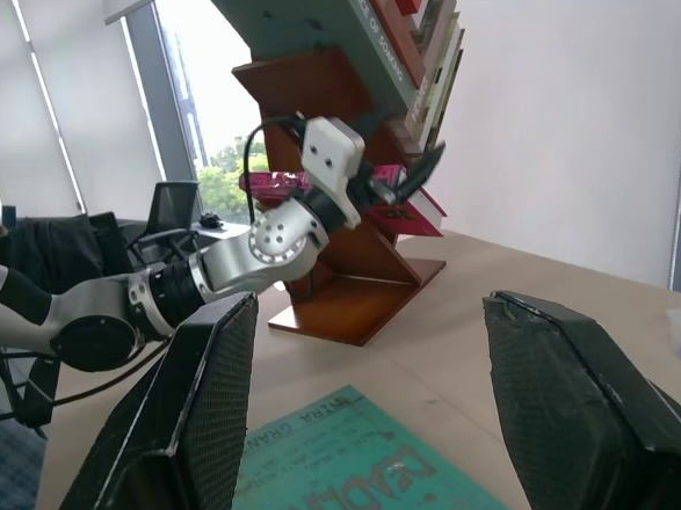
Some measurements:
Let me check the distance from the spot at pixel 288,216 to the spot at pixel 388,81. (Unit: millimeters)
220 mm
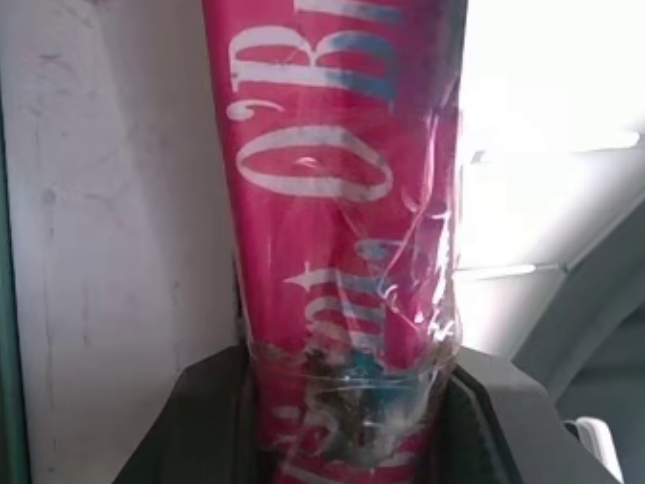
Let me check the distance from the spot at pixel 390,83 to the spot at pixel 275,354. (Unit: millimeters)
30 mm
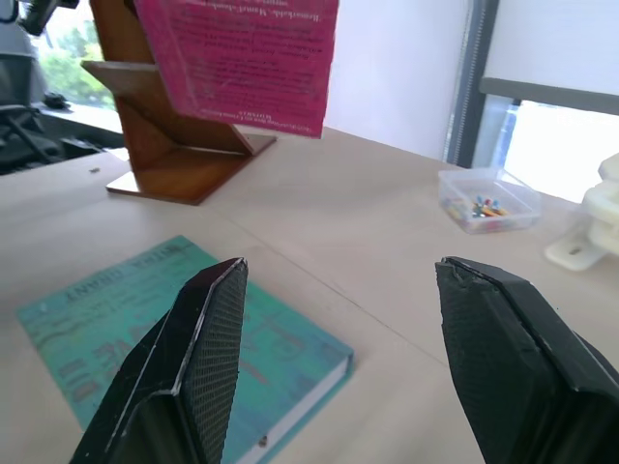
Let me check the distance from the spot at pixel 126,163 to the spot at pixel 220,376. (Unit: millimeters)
691 mm
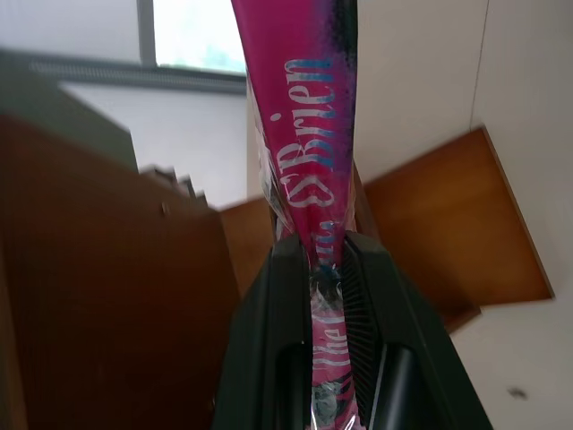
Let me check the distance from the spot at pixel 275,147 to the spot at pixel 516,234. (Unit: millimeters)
301 mm
